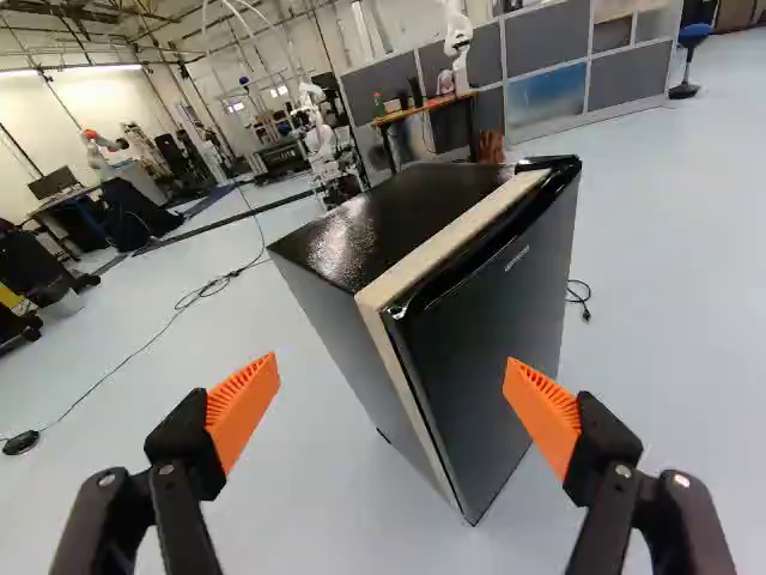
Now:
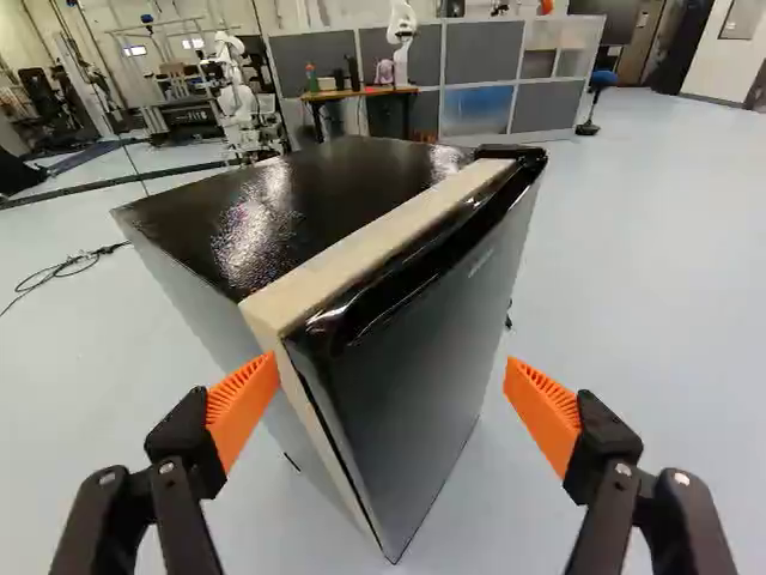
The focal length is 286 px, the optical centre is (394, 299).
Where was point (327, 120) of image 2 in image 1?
[394, 138]
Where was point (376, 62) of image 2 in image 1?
[437, 74]
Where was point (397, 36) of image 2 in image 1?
[455, 48]
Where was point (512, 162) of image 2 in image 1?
[547, 171]
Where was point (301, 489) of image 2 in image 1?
[391, 457]
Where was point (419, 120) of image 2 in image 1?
[483, 120]
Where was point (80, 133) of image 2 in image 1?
[203, 182]
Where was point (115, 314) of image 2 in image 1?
[245, 322]
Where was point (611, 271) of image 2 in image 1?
[715, 252]
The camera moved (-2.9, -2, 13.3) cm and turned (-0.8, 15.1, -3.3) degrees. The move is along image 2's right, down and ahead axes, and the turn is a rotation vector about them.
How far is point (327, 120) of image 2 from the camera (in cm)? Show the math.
In image 1: (394, 138)
Lens distortion: small
Corrected for the turn = (394, 138) rotated by (0.8, -15.1, 3.3) degrees = (327, 126)
Shift in y = 126 − 120 = 6 px, too small to triangulate
Estimated depth ≈ 311.4 cm
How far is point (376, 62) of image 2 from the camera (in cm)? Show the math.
In image 1: (437, 74)
Lens distortion: small
Corrected for the turn = (437, 74) rotated by (0.8, -15.1, 3.3) degrees = (374, 71)
Shift in y = 71 − 62 = 9 px, too small to triangulate
Estimated depth ≈ 270.1 cm
